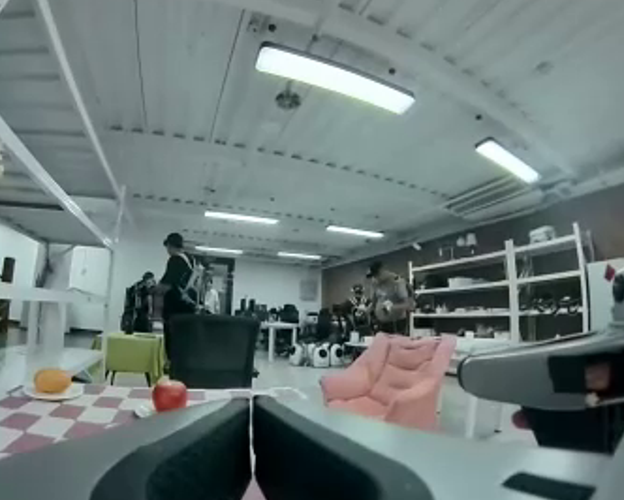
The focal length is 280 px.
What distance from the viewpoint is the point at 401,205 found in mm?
4832

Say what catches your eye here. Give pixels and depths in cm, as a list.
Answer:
- apple [168, 395]: 49.8 cm

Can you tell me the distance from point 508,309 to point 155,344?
462.8 cm

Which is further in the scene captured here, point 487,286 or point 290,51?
point 487,286

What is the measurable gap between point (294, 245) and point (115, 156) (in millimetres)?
3544

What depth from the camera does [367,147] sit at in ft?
10.534

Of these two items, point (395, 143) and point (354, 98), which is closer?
point (354, 98)

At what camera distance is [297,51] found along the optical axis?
1544mm

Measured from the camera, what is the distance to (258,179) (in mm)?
3829

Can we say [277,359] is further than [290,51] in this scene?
Yes

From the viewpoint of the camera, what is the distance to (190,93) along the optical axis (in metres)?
2.169

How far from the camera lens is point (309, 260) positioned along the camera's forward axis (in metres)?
6.017

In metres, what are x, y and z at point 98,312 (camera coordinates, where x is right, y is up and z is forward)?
(-3.748, -1.118, 4.054)

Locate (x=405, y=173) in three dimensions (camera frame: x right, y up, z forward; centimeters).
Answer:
(127.8, 103.0, 383.8)

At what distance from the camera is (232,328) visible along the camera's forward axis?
139.3 centimetres

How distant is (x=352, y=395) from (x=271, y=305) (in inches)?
154.70

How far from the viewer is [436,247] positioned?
5262 millimetres

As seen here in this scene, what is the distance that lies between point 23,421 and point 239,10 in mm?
2230
